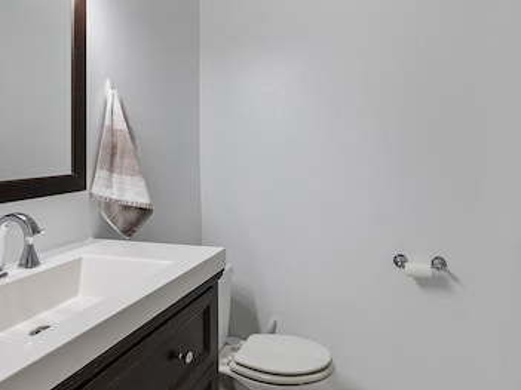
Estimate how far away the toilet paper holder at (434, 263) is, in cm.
203.5
